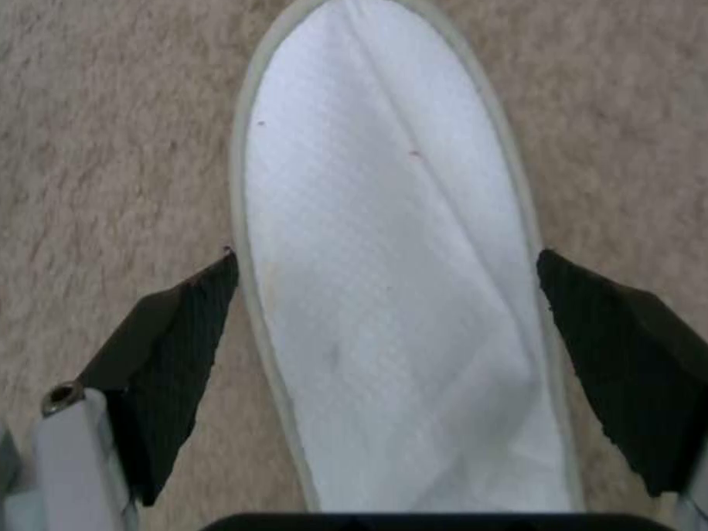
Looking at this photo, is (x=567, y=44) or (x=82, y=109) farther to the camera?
(x=82, y=109)

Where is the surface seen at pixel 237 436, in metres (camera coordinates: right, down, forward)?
(-0.046, 0.050, 0.144)

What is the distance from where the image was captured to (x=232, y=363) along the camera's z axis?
0.487 ft

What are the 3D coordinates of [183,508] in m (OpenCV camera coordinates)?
(-0.067, 0.072, 0.144)

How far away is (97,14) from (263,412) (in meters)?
0.16

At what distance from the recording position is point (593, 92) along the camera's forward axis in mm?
140

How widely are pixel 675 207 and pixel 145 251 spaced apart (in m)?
0.21

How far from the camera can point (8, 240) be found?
6.64 inches

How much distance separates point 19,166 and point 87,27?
5.8 cm

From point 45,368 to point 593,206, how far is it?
0.23 meters

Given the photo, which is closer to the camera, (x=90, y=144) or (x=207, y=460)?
(x=207, y=460)

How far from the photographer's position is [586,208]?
135mm

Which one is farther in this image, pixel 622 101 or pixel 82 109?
pixel 82 109

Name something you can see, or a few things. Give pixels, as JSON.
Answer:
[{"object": "slipper", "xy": [391, 253]}]

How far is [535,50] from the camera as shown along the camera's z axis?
14.5 cm

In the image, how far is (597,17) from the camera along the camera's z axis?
5.63 inches

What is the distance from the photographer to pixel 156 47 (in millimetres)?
170

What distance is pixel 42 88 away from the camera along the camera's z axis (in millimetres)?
176
